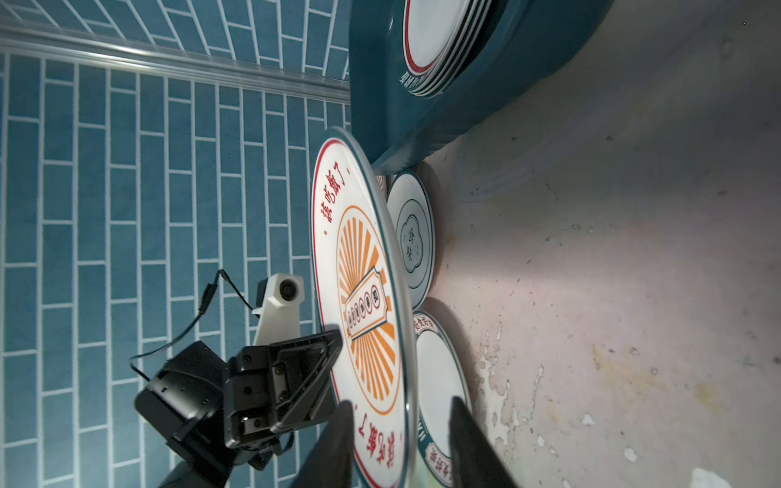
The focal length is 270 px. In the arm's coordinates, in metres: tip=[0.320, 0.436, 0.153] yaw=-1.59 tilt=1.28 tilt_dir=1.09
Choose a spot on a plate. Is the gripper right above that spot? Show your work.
Plate: pixel (364, 306)
Spot straight below the gripper: (651, 360)
Offset right in the image: about -0.061 m
Offset up in the image: about 0.022 m
Image right, in the arm's axes = (cos(yaw), sin(yaw)) = (cos(-1.59), sin(-1.59)) = (-0.019, -1.000)
Image up, in the arm's axes = (-sin(yaw), cos(yaw)) = (1.000, -0.019)
Move = offset right * image right + offset up * image up = -0.061 * (-0.019, -1.000) + 0.022 * (1.000, -0.019) = (0.023, 0.061) m
Goal = tip + move = (0.320, 0.436) + (0.023, 0.061) = (0.343, 0.497) m
Distance to move = sqrt(0.023^2 + 0.061^2) = 0.065 m
Lined up (within 0.02 m)? 0.065 >= 0.02, so no
